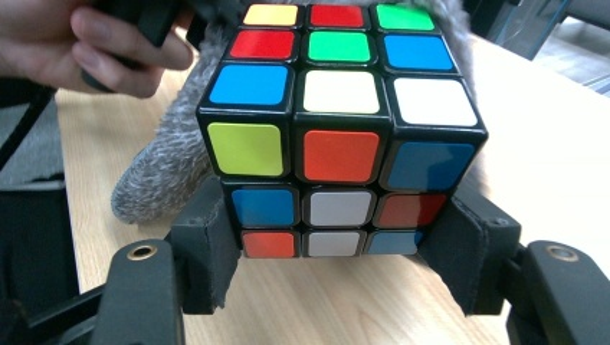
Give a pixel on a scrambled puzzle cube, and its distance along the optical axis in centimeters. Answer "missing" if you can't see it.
[338, 121], 6.3 centimetres

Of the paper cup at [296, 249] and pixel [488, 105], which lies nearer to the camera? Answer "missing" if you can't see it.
missing

